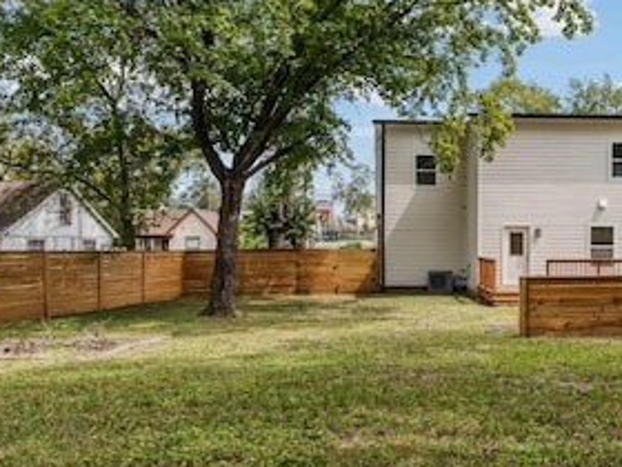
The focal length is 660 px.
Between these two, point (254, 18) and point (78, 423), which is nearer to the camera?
point (78, 423)

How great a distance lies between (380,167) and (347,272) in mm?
3552

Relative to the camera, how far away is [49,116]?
1904cm

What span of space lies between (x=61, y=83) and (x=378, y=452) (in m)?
12.7

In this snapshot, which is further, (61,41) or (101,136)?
(101,136)

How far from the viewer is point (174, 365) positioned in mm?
7439

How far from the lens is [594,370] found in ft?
20.3

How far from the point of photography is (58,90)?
14.6m

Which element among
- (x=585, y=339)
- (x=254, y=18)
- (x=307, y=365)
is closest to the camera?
(x=307, y=365)

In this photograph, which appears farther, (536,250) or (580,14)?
(536,250)

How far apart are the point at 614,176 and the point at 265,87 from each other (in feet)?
33.2

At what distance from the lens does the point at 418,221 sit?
20820mm

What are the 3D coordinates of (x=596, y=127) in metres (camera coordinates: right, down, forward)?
(8.03, -2.94, 18.00)

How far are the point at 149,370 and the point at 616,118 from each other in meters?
15.4

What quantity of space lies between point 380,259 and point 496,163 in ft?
15.8

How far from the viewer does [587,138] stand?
18057 mm

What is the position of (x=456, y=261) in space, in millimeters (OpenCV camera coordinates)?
(4714, 913, 20672)

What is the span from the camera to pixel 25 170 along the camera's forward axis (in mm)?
22304

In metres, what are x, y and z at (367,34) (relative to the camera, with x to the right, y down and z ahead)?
(1.23, -3.97, 13.87)

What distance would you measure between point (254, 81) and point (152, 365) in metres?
8.59

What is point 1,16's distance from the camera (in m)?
15.3

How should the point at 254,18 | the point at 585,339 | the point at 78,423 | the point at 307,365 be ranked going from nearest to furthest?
the point at 78,423, the point at 307,365, the point at 585,339, the point at 254,18

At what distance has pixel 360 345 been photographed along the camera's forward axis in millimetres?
8668
